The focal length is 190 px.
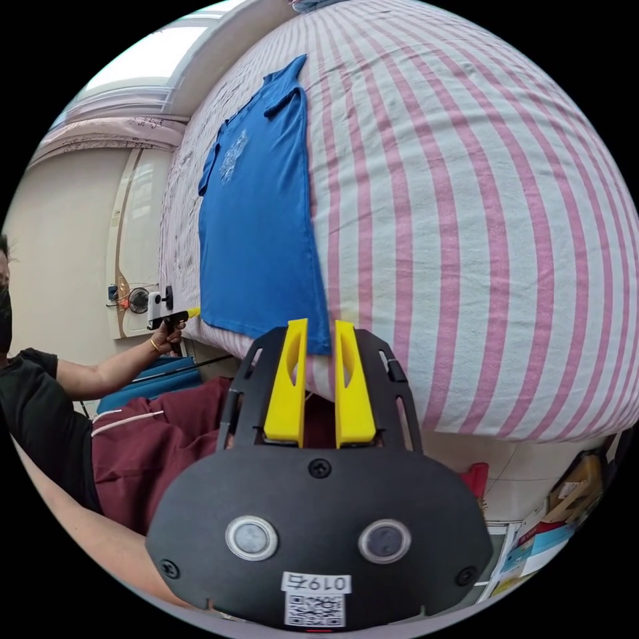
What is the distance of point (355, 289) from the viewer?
19.9cm

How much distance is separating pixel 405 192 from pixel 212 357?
173.3 cm

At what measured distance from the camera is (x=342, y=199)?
0.195m

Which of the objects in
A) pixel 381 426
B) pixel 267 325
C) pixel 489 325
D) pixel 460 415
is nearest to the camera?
pixel 381 426

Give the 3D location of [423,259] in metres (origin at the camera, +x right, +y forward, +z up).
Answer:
(0.090, 0.147, 0.057)

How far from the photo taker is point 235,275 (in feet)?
1.226

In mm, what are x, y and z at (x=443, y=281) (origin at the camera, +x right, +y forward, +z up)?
(104, 137, 36)

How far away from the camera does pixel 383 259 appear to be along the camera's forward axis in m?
0.172

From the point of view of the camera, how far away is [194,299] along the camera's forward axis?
0.701 metres

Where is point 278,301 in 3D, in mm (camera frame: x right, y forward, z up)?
(-66, 280, 33)

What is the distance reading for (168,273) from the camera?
3.829 ft

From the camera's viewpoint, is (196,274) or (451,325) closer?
(451,325)

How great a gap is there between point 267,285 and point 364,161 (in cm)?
22.9

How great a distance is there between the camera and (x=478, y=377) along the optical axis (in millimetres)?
121

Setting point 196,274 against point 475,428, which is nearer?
point 475,428

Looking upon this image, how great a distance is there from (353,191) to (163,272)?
190.5cm

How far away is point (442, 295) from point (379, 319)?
0.216 ft

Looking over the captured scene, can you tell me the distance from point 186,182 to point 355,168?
1.296 meters

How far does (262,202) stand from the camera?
28.7cm

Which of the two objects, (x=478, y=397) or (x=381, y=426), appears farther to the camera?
(x=478, y=397)

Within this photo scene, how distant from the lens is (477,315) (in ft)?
0.393

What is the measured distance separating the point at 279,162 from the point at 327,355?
32.8 centimetres

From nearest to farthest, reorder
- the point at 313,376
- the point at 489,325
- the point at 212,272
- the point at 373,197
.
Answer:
the point at 489,325 < the point at 373,197 < the point at 313,376 < the point at 212,272
